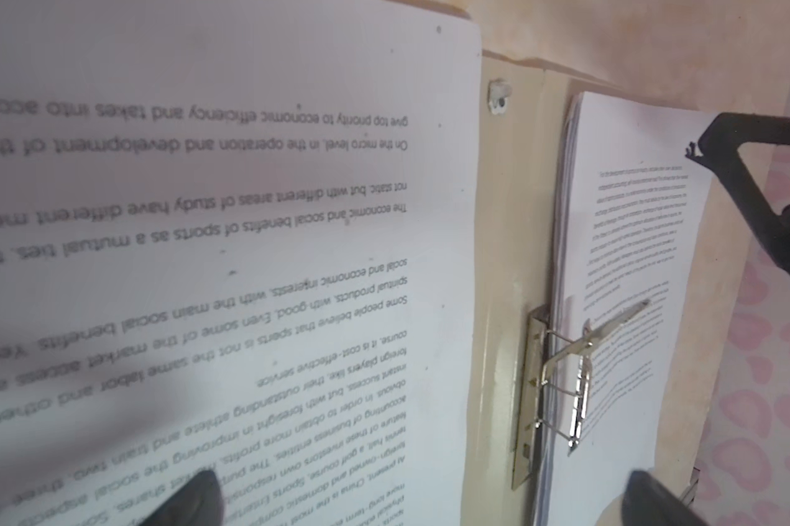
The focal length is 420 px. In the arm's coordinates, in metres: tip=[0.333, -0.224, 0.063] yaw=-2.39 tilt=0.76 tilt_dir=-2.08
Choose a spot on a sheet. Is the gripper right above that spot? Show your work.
Sheet: pixel (157, 144)
Spot straight below the gripper: (303, 396)
Error right in the image ~ -0.031 m
Error up in the image ~ 0.073 m
Image right, in the arm's axes = (cos(yaw), sin(yaw)) = (cos(-2.39), sin(-2.39)) = (-0.731, -0.683)
Image up, in the arm's axes = (-sin(yaw), cos(yaw)) = (0.683, -0.731)
Move = error right * image right + error up * image up = -0.031 * (-0.731, -0.683) + 0.073 * (0.683, -0.731) = (0.073, -0.032) m
Goal = tip + move = (0.333, -0.224) + (0.073, -0.032) = (0.406, -0.256) m
Length of the move = sqrt(0.073**2 + (-0.032)**2) = 0.080 m
Lined up (within 0.02 m)? 0.080 >= 0.02, so no
